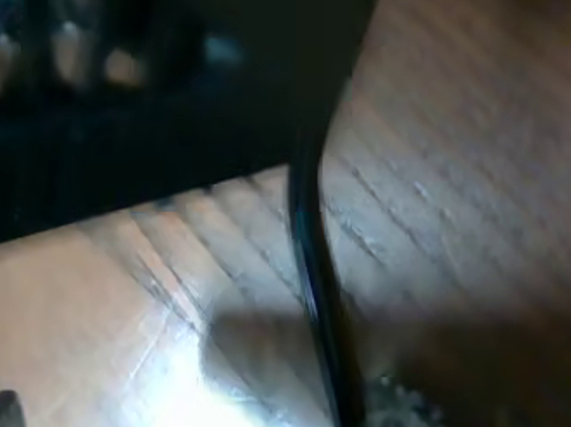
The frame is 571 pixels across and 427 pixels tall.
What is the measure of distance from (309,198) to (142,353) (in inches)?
2.06

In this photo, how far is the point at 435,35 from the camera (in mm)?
96

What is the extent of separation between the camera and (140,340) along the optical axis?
0.12 meters

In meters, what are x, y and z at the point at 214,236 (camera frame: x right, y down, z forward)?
(-0.015, 0.005, 0.113)

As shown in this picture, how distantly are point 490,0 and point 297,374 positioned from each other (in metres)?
0.07

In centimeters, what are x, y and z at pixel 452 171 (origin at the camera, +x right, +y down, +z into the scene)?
(2.6, -0.7, 9.5)

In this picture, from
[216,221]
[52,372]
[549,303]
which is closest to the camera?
[549,303]

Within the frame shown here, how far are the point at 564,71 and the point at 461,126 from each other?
15 mm

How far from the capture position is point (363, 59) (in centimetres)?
10.1

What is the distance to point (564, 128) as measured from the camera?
89mm

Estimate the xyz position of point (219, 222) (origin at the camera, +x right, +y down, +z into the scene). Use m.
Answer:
(-0.013, 0.002, 0.113)

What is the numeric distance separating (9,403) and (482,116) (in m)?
0.09

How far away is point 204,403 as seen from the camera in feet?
0.38

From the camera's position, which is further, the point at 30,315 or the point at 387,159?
the point at 30,315

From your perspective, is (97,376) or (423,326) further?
(97,376)

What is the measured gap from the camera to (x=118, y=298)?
124mm

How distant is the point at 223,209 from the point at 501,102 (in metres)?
0.05

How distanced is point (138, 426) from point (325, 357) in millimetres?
50

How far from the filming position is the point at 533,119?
0.09m

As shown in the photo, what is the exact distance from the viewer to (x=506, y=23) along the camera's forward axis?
9.2cm

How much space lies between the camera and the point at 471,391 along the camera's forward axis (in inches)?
3.68

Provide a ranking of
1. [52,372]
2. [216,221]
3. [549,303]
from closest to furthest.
[549,303]
[216,221]
[52,372]

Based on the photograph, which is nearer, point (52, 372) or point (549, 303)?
point (549, 303)
